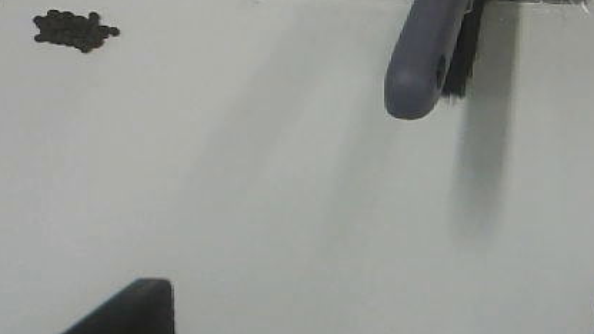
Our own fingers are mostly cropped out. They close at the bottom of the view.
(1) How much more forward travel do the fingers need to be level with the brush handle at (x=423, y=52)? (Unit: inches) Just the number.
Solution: 9.7
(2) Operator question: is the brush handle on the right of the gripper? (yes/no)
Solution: yes
